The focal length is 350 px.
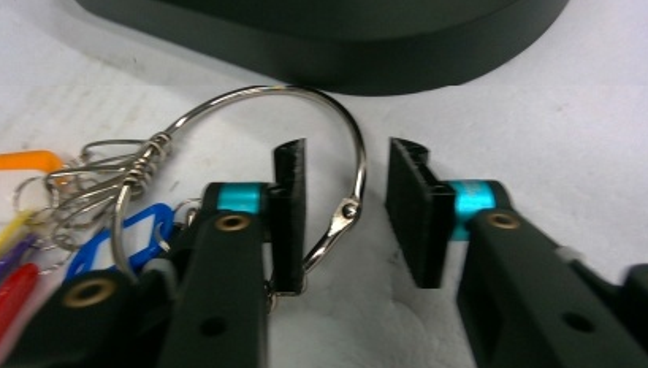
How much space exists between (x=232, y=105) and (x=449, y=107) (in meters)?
0.086

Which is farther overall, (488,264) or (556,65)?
(556,65)

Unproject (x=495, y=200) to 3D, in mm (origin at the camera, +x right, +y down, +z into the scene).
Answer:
(39, 4, 78)

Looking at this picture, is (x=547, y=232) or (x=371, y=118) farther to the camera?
(x=371, y=118)

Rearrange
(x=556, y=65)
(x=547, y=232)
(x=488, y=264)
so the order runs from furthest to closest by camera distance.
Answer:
(x=556, y=65) > (x=547, y=232) > (x=488, y=264)

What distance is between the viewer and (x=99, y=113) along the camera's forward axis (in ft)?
0.524

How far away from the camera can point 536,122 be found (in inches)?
4.44

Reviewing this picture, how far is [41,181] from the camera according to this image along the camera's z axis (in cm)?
14.0

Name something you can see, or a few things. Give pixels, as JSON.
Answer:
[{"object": "key ring", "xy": [301, 99]}]

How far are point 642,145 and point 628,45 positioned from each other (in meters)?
0.038

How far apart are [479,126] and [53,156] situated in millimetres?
168

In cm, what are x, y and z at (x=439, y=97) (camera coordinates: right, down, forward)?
(4.1, -3.1, 12.4)

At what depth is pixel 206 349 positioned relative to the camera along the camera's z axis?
0.150 ft

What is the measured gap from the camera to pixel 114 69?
0.170 meters

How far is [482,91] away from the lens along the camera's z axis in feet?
0.399

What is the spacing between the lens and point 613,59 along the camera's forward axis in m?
0.116

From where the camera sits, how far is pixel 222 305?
5.2 cm

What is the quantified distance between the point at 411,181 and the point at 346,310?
4.5 cm
